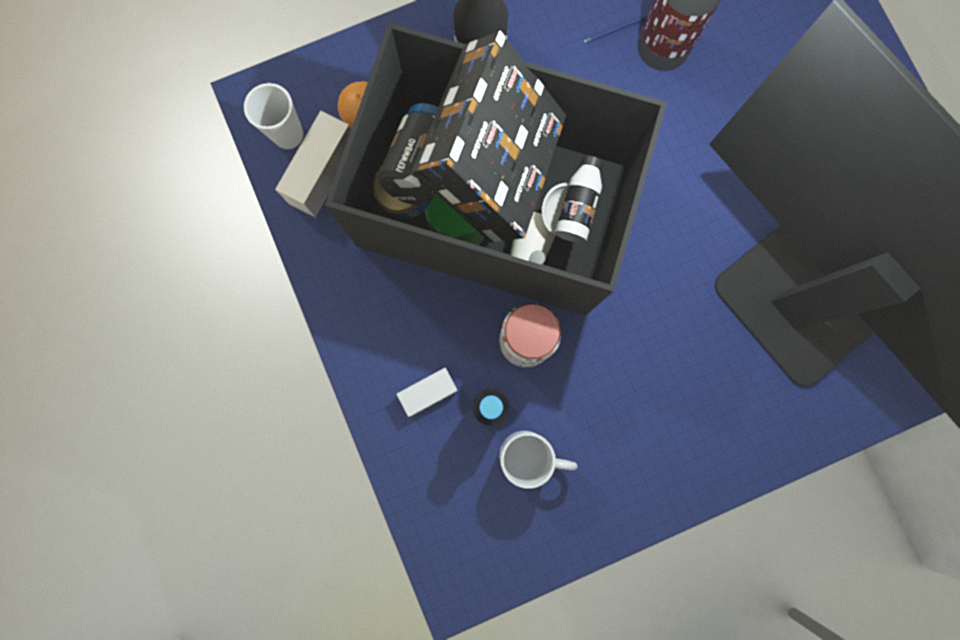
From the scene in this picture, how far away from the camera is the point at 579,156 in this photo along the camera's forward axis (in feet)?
3.516

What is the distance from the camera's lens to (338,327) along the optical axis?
1039 millimetres

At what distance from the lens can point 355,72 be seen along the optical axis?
1094 millimetres

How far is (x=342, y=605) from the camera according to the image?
5.477 ft

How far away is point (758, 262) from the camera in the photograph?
104.1cm

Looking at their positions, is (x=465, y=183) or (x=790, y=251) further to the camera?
(x=790, y=251)

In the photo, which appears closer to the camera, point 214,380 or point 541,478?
point 541,478

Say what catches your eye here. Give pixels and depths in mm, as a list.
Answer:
- block (315, 165): 999 mm
- bottle (490, 407): 881 mm

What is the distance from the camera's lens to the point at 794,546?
1687mm

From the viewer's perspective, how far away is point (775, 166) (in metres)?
0.841

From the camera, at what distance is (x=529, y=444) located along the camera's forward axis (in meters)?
1.011

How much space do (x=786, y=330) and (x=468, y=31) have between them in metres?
0.653

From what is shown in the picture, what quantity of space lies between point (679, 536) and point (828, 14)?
4.506 feet

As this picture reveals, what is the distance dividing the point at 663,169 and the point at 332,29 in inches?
48.05

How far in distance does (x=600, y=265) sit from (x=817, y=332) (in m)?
0.361

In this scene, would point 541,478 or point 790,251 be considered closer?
point 541,478

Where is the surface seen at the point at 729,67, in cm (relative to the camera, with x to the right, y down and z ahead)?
(41.4, -41.9, 109.5)

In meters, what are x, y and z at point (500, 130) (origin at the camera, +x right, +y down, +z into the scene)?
(0.026, -0.236, 0.823)
